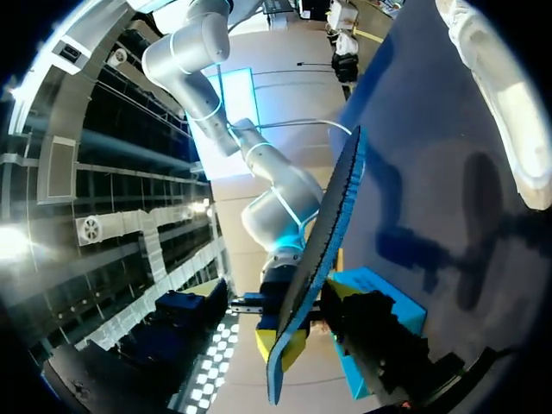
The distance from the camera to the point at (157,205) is 471 centimetres.
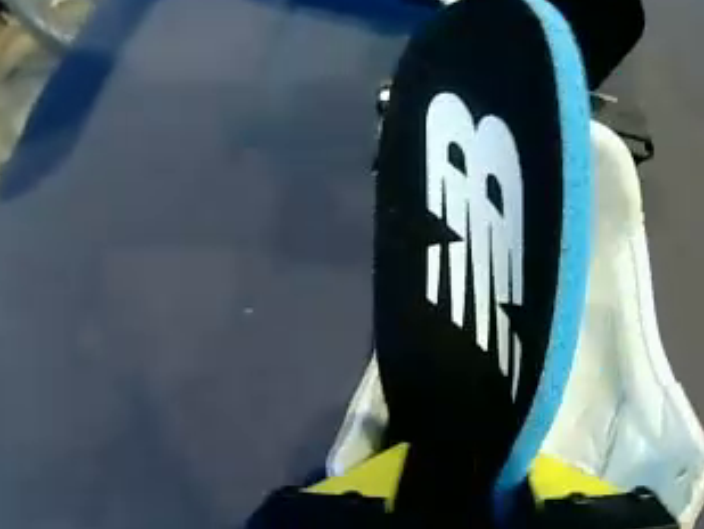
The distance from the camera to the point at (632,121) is 19 centimetres.
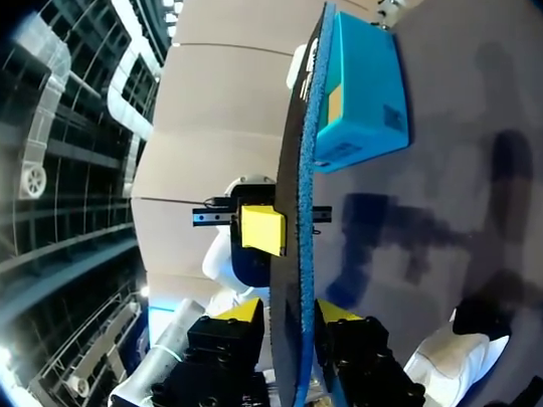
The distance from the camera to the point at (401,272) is 29 centimetres.
